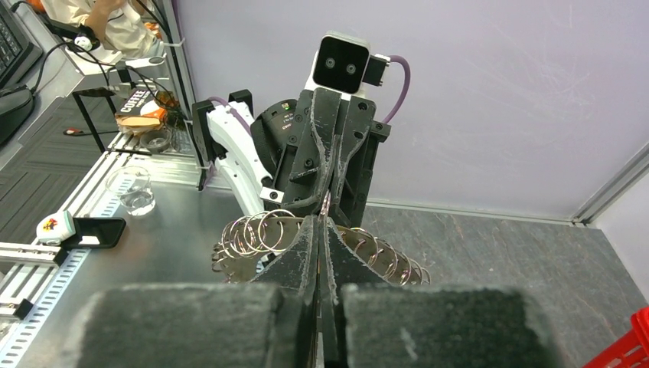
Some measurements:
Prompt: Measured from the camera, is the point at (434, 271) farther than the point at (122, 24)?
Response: no

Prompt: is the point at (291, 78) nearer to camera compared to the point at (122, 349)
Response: no

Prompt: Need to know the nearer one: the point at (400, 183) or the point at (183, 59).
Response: the point at (183, 59)

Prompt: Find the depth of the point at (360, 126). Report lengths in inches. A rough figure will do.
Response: 9 inches

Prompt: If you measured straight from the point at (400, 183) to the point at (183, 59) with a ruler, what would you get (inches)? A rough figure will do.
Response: 23 inches

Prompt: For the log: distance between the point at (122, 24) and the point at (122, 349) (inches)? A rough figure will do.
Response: 59 inches

